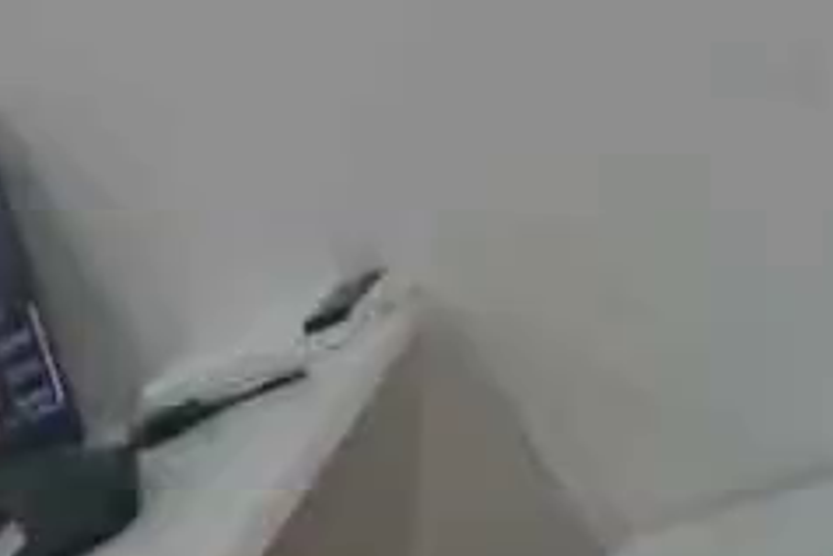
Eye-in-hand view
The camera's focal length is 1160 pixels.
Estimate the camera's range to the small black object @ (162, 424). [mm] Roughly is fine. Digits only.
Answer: 722
